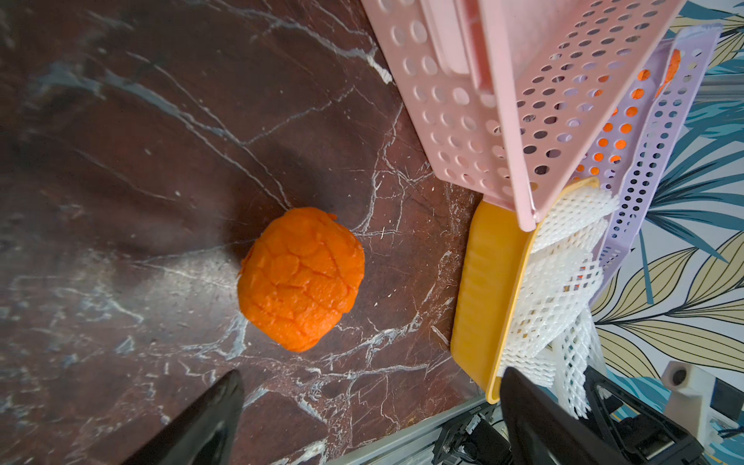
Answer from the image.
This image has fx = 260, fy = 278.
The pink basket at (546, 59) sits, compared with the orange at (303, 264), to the right in the photo.
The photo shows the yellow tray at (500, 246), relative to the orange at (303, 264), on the right.
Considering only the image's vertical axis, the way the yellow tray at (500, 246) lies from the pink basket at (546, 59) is down.
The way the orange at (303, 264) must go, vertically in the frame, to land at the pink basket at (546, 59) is up.
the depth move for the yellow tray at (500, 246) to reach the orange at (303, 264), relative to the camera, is closer
